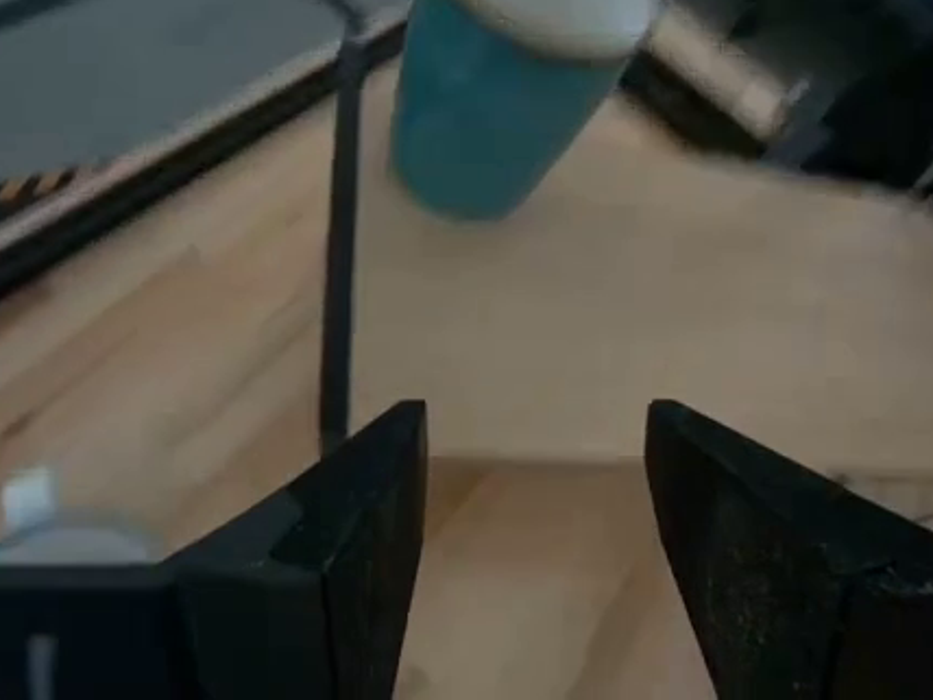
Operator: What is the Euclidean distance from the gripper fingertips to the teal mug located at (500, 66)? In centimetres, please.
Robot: 18.4
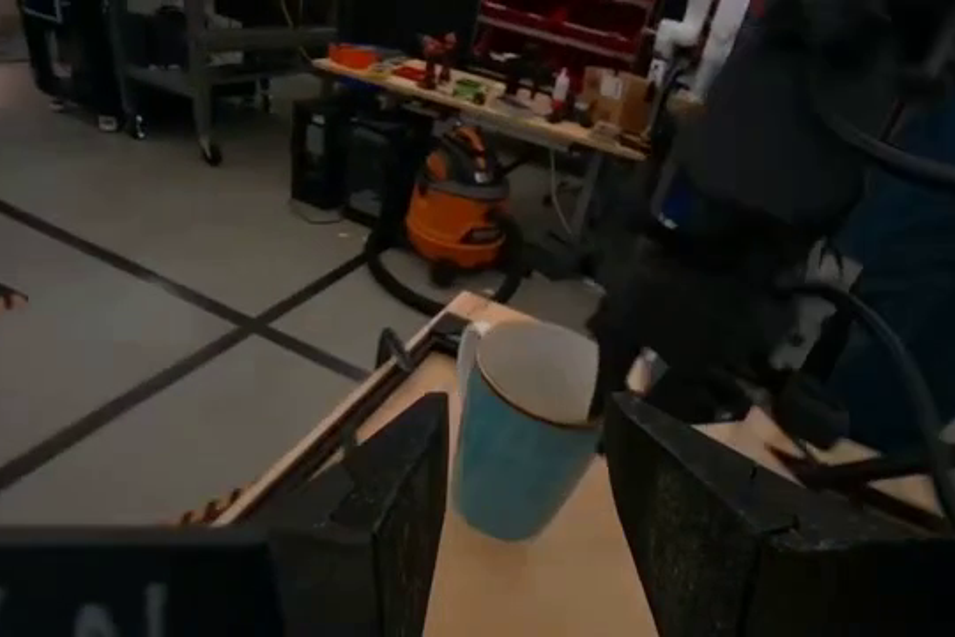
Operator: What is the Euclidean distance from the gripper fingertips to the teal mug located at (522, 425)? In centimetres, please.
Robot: 20.0
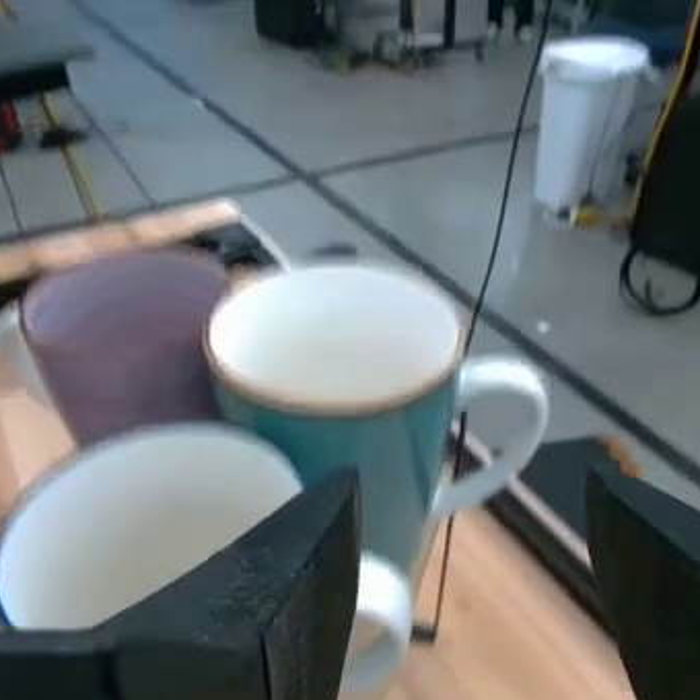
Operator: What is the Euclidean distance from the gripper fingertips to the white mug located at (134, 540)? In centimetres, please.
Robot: 13.0
